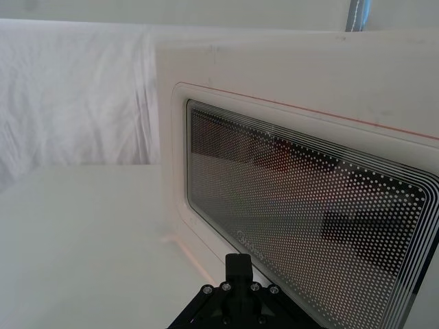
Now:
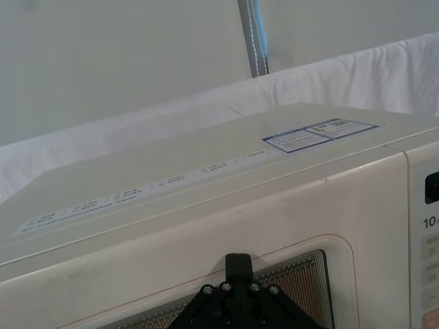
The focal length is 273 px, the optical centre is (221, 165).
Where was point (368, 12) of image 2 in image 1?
out of view
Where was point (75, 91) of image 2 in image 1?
[198, 9]
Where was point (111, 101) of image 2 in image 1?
[223, 26]
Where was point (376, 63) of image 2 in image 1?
out of view
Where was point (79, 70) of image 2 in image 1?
out of view
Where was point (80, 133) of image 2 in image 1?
[212, 33]
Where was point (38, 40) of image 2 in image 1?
out of view
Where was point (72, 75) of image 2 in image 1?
out of view
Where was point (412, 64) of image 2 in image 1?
out of view
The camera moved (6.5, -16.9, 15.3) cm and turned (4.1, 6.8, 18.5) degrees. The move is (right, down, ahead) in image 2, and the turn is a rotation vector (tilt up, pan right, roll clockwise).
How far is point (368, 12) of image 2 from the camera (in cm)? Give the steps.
Match in image 1: out of view, so can't triangulate
Estimated depth ~ 81.1 cm
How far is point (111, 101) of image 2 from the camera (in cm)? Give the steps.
Match in image 1: (223, 26)
Lens distortion: small
With the camera's turn undone = (223, 26) rotated by (-4.1, -6.8, -18.5) degrees = (151, 59)
Shift in y = 59 - 101 = -42 px
Pixels from centre = 59 - 165 = -106 px
Depth = (focal length * move down - pixels from centre * move ahead) / shift = (273 * (-16.9) - (-106) * 15.3) / (-42) = (-4613.7 - (-1621.8)) / (-42) = -2991.9 / (-42) = 71.2 cm
